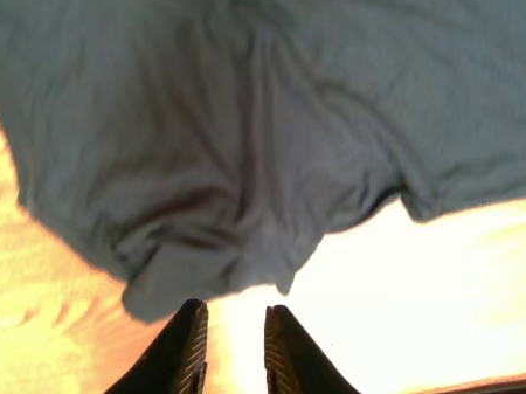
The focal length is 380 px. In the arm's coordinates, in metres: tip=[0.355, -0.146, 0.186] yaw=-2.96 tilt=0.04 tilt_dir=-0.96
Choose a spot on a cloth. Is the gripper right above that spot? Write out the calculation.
Cloth: at (226, 105)
Going straight down, the gripper lands at: (243, 123)
Error right in the image ≈ -0.012 m
Error up in the image ≈ 0.012 m
Image right, in the arm's axes = (cos(yaw), sin(yaw)) = (cos(-2.96), sin(-2.96)) = (-0.984, -0.181)
Image up, in the arm's axes = (-sin(yaw), cos(yaw)) = (0.181, -0.984)
Move = error right * image right + error up * image up = -0.012 * (-0.984, -0.181) + 0.012 * (0.181, -0.984) = (0.014, -0.010) m
Goal = tip + move = (0.355, -0.146) + (0.014, -0.010) = (0.369, -0.156) m
Length of the move = sqrt(0.014^2 + (-0.010)^2) = 0.017 m
Lined up (within 0.02 m)? 0.017 < 0.02, so yes
